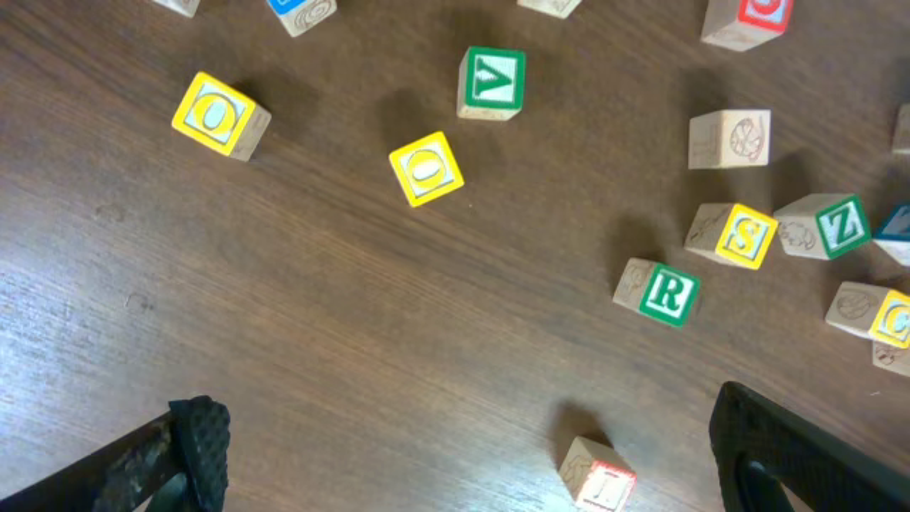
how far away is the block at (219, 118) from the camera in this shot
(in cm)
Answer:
The camera sees the block at (219, 118) at a depth of 22.4 centimeters.
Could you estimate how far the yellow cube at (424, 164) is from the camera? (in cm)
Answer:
The range from the camera to the yellow cube at (424, 164) is 23.8 centimeters.
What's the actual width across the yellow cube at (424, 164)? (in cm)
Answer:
The real width of the yellow cube at (424, 164) is roughly 2.9 centimeters.
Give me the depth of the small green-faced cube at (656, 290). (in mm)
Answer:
In camera coordinates, the small green-faced cube at (656, 290) has a depth of 260 millimeters.
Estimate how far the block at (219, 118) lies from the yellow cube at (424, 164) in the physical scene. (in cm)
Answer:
A string stretched from the yellow cube at (424, 164) to the block at (219, 118) would measure 10.2 centimeters.
